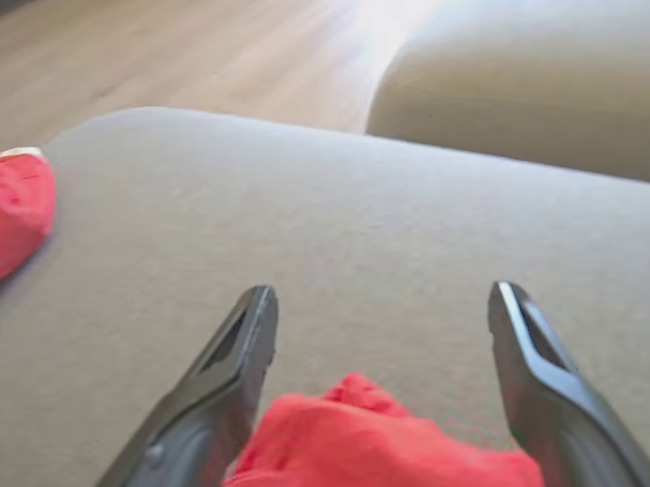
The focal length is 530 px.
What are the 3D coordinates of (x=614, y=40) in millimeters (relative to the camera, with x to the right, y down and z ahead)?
(322, -228, 564)

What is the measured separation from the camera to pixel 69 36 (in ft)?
5.926

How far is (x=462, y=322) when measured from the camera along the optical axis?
0.949ft

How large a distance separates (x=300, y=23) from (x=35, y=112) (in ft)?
2.572

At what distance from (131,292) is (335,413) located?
0.185 m

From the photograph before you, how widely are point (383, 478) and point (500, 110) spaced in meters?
0.469

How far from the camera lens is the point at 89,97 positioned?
4.836ft

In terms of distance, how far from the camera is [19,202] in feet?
1.314

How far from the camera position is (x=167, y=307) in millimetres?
336

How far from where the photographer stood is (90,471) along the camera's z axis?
10.60 inches

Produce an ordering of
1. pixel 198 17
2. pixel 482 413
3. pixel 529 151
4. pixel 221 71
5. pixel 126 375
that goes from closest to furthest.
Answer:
1. pixel 482 413
2. pixel 126 375
3. pixel 529 151
4. pixel 221 71
5. pixel 198 17

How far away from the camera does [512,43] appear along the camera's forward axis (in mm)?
592

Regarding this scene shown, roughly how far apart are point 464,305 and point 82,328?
0.232m

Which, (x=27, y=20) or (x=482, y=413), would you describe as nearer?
(x=482, y=413)

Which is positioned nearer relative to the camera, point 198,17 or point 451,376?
point 451,376

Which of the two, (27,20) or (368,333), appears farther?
(27,20)

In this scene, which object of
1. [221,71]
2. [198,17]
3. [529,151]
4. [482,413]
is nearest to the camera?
[482,413]

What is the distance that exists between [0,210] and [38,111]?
1.244 m

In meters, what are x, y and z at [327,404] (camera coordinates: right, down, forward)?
(0.001, 0.070, 0.228)

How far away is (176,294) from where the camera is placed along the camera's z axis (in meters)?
0.342

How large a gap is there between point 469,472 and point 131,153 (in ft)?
1.377

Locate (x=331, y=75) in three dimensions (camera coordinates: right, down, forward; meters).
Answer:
(0.019, -0.435, 1.382)

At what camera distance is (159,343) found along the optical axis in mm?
317
